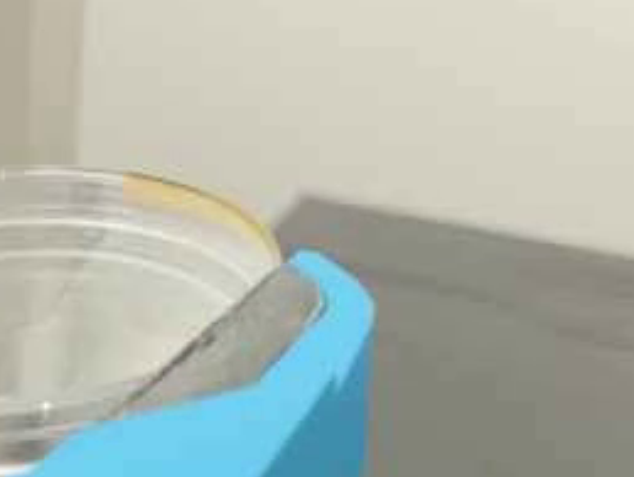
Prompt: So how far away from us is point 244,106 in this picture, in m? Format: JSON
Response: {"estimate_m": 1.042}

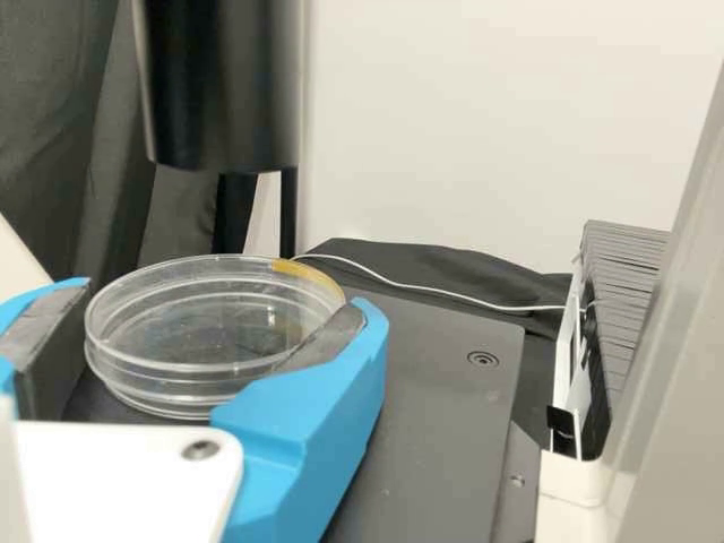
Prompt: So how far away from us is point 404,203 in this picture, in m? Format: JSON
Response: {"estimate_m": 0.810}

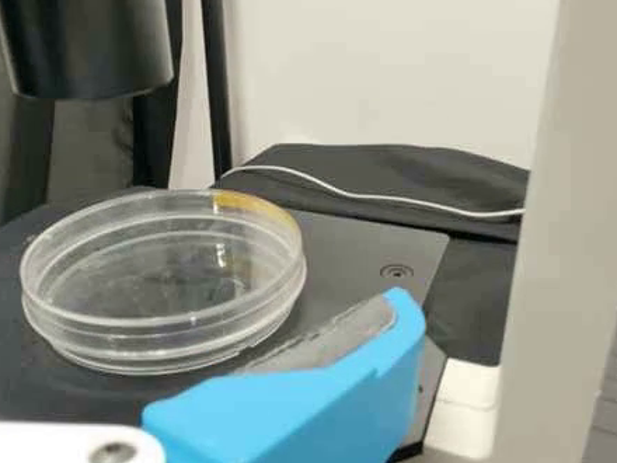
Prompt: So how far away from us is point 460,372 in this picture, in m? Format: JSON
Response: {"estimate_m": 0.206}

